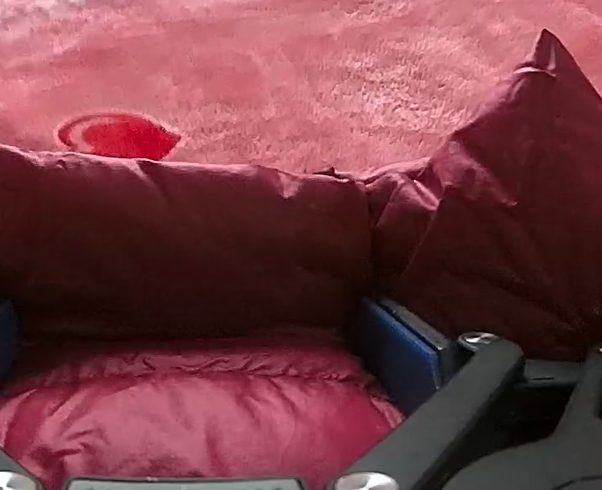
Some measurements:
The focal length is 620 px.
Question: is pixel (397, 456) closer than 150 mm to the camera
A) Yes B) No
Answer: A)

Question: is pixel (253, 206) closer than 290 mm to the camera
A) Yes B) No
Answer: A)

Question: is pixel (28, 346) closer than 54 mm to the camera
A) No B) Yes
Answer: A)

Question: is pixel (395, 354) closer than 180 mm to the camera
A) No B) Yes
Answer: B)

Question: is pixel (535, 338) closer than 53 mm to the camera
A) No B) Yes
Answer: A)

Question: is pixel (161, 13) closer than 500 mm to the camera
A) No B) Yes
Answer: B)

